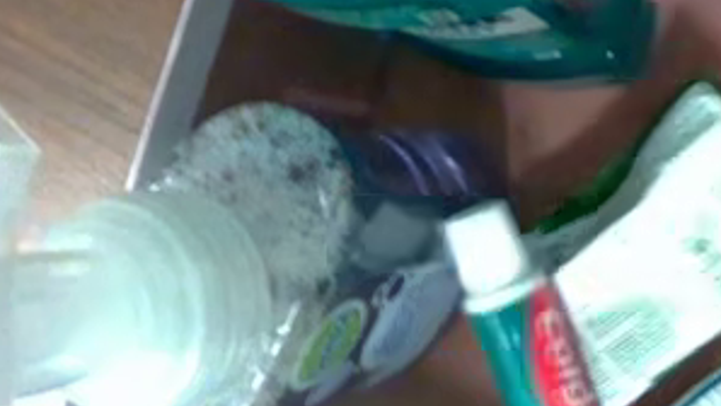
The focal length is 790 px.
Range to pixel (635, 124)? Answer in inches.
The estimated depth of pixel (635, 124) from the camera is 8.7 inches.
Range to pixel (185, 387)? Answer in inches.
The estimated depth of pixel (185, 387) from the camera is 5.8 inches.
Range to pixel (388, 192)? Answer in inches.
The estimated depth of pixel (388, 192) from the camera is 7.1 inches.
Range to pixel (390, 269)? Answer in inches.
The estimated depth of pixel (390, 269) from the camera is 7.3 inches.
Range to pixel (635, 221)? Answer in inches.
The estimated depth of pixel (635, 221) from the camera is 7.5 inches.
